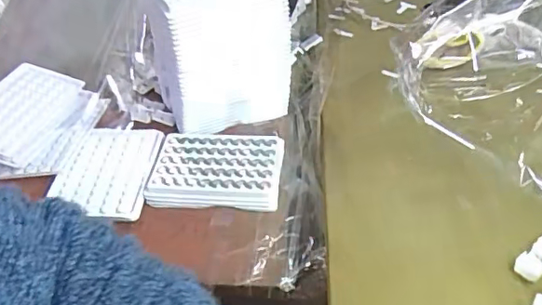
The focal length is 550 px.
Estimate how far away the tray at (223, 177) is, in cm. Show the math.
Opposite edges: (152, 171), (280, 176)
Real size ≈ 13.0 cm
Size in the image = sqrt((280 - 152)^2 + (176 - 171)^2) = 128 px
Depth = focal length * real size / size in the image = 550 * 13.0 / 128 = 55.9 cm
